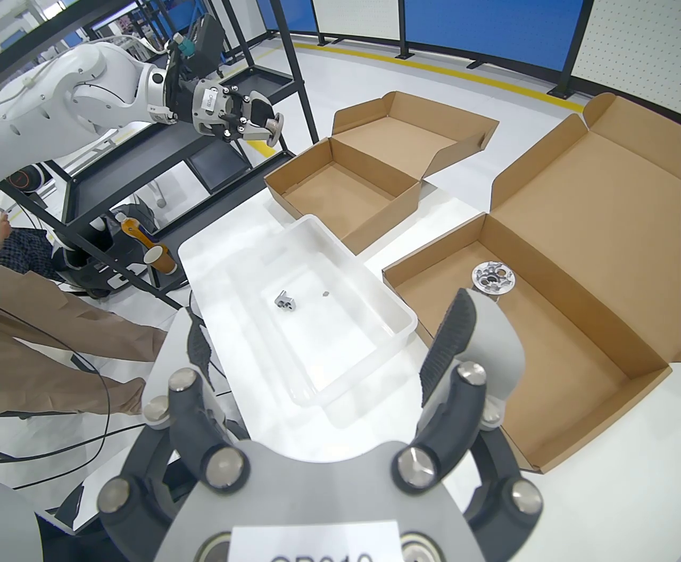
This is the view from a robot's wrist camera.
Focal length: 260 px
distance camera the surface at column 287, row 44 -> 0.646 meters
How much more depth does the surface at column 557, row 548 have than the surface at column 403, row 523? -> 0.206 meters
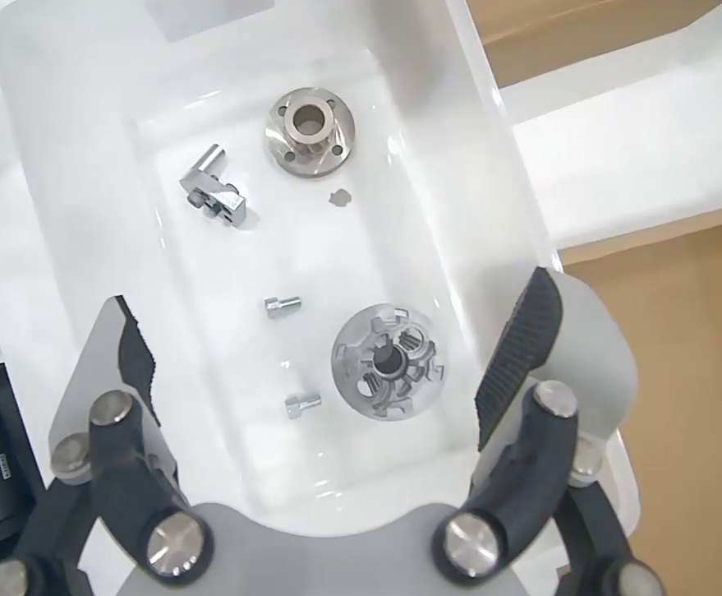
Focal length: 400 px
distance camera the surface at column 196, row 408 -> 0.252 meters
